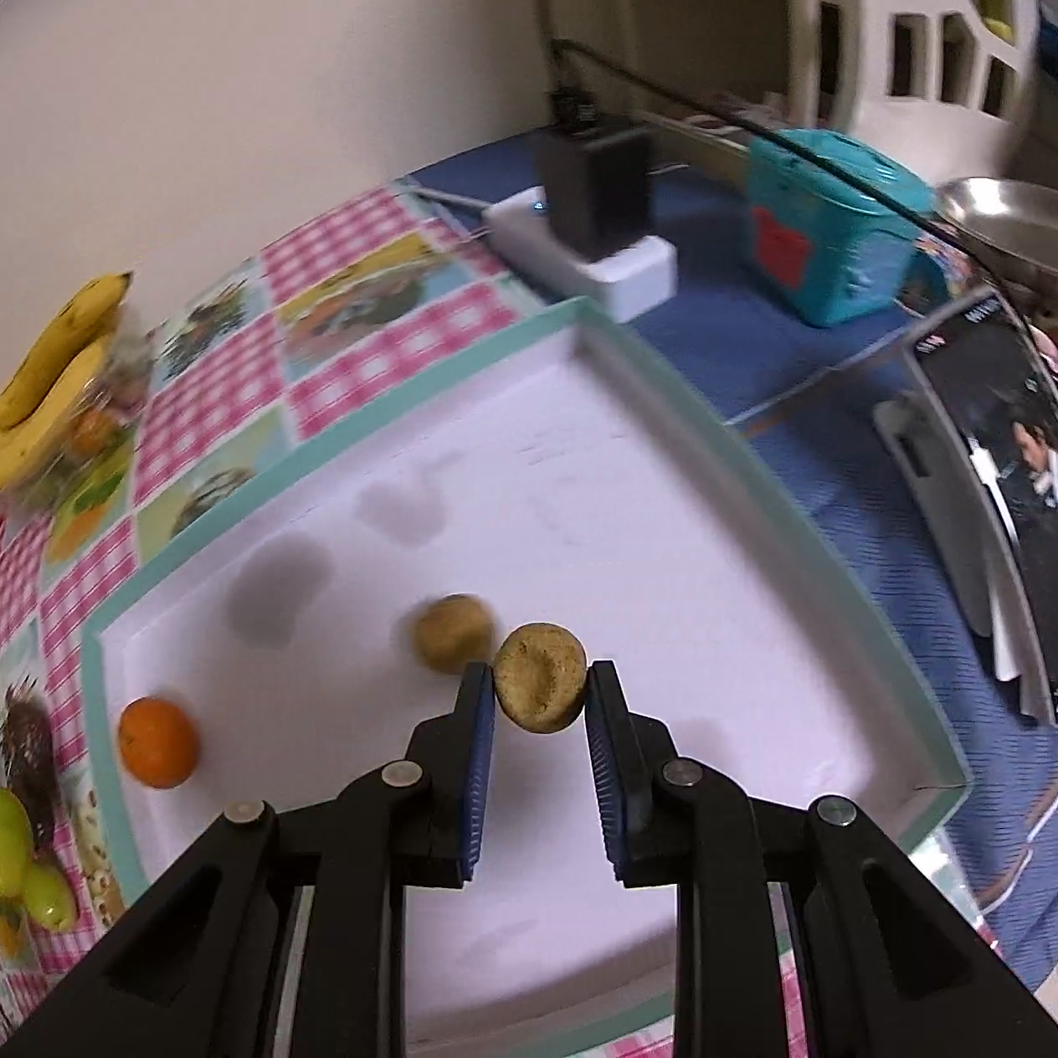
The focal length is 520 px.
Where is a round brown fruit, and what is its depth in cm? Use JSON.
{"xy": [541, 678], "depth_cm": 11.0}
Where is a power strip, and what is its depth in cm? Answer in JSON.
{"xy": [636, 273], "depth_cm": 21.1}
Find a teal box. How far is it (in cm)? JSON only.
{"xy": [829, 230], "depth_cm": 16.2}
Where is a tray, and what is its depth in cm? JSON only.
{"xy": [620, 473], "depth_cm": 18.7}
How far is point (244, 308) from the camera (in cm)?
31.2
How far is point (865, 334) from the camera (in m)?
0.202
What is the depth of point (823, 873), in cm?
5.3
